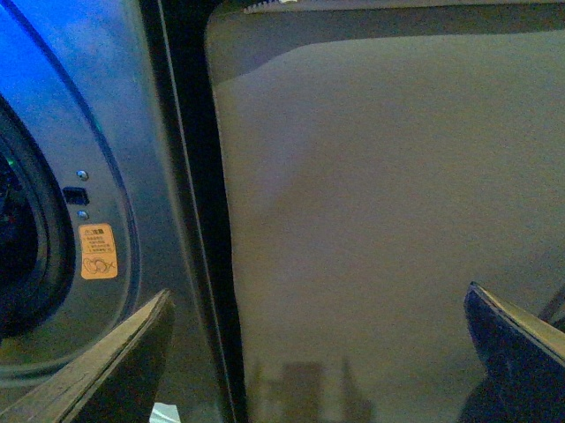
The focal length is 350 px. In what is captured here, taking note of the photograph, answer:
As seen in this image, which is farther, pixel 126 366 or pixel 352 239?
pixel 352 239

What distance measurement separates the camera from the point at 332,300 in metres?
0.348

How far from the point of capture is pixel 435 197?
0.283 meters

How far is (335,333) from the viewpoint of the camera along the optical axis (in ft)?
1.220

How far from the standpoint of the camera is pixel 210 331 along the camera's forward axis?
0.375m

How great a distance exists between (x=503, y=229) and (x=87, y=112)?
33.9 cm

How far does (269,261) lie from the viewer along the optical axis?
334 mm

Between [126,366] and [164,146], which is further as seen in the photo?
[164,146]

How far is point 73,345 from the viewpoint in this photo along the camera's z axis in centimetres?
39.6

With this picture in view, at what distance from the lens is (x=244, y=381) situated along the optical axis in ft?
1.514

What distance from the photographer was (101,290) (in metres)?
0.350

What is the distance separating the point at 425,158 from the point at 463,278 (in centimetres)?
12.9

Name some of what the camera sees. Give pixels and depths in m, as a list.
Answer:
- washing machine (52,115): 0.254 m

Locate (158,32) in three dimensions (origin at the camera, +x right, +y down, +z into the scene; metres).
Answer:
(-0.081, -0.120, 0.228)

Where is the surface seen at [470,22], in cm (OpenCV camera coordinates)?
(11.8, -12.2, 21.9)

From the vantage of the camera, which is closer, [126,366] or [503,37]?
[126,366]

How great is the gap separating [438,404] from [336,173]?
321 millimetres

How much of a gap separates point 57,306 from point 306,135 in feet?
1.050
